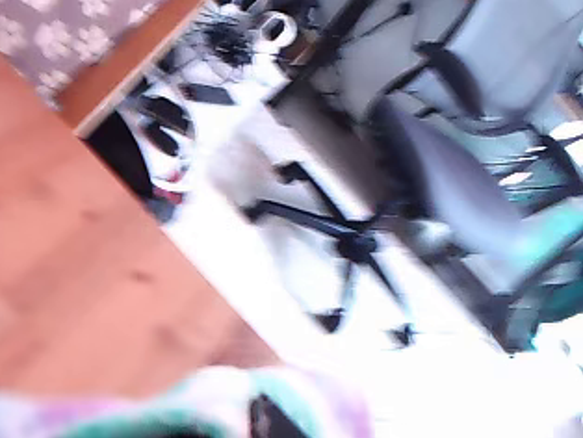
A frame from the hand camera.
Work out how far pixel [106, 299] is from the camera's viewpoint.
61.5cm
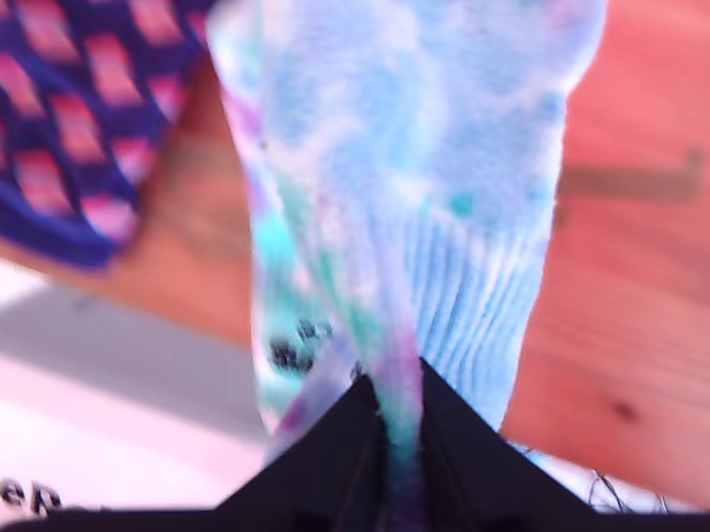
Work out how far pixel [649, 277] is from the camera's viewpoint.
22.6cm
